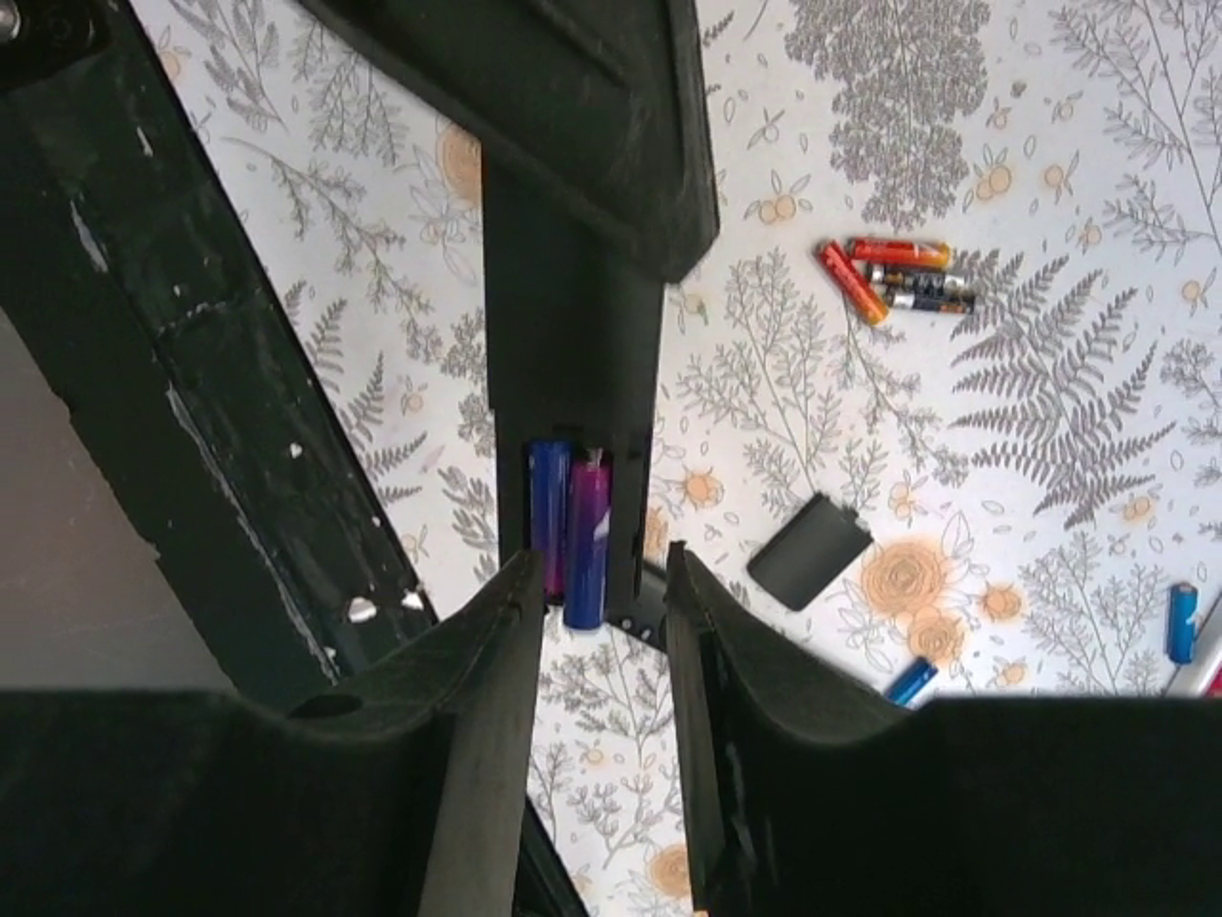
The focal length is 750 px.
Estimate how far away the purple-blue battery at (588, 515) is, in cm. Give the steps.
Actual span ≈ 4.5 cm
Opposite edges: (582, 629), (592, 452)
Span in pixels = √((592 - 582)² + (629 - 452)²) = 177 px
Depth = focal length × actual span / span in pixels = 750 × 4.5 / 177 = 19.1 cm
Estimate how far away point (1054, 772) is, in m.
0.03
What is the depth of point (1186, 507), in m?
0.38
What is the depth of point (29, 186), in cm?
33.1
